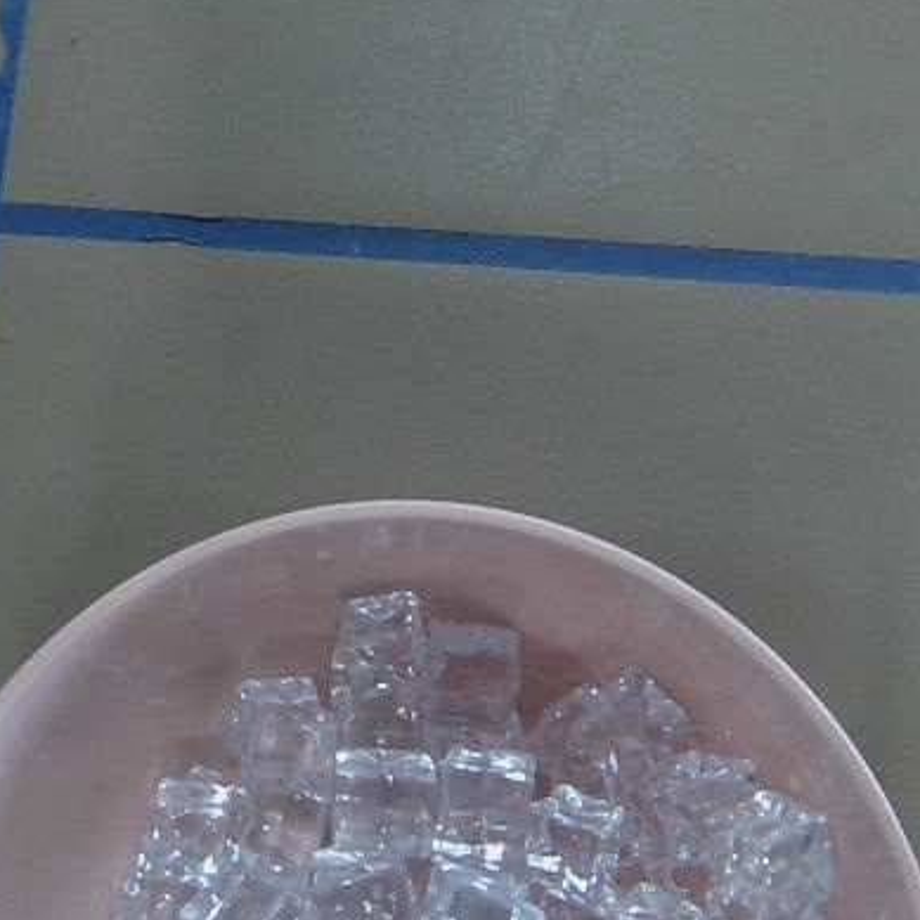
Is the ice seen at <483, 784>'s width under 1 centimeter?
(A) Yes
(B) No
B
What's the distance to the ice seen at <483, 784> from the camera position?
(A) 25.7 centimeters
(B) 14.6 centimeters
A
